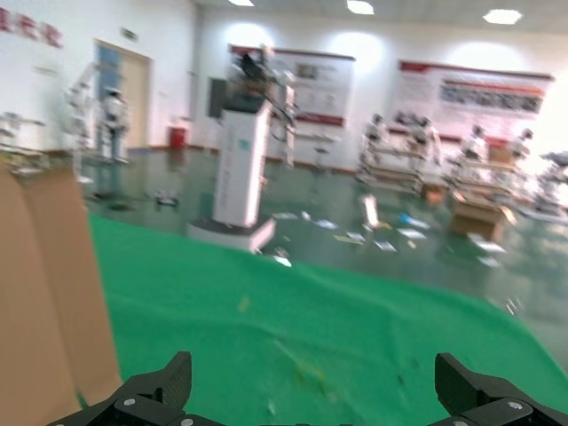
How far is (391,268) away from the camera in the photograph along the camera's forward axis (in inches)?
119.50

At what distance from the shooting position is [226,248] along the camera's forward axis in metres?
0.88

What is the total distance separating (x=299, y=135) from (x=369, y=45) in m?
2.08

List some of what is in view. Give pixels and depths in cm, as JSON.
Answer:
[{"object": "box", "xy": [44, 293], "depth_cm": 34.3}]

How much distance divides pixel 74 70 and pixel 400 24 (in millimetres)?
5683

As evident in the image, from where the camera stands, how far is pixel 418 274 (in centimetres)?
299.4

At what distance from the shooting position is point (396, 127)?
6.53m

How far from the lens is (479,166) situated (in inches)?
246.16

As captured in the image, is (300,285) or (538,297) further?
(538,297)

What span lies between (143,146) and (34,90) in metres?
2.13

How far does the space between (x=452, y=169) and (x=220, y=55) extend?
5.03 meters

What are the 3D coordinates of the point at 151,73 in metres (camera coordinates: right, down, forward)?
(-2.696, -2.843, 6.916)

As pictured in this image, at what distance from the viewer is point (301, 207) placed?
461.0 cm

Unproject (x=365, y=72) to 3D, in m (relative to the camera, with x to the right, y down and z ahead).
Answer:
(1.487, -2.680, 6.497)

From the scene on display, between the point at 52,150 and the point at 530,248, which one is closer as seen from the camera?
the point at 530,248

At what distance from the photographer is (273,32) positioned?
6702 mm

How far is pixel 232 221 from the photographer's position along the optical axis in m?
2.63

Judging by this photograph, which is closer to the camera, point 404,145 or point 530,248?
point 530,248
